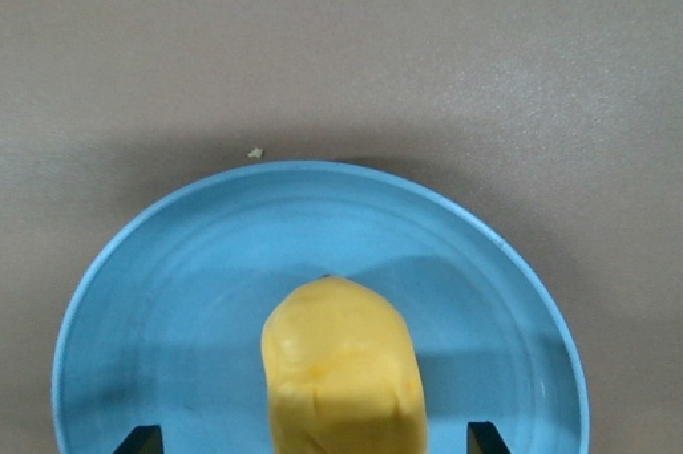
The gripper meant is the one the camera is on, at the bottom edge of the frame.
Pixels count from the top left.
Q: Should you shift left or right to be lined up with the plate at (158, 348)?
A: I'd say left.
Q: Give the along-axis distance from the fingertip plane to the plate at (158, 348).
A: 44 millimetres more.
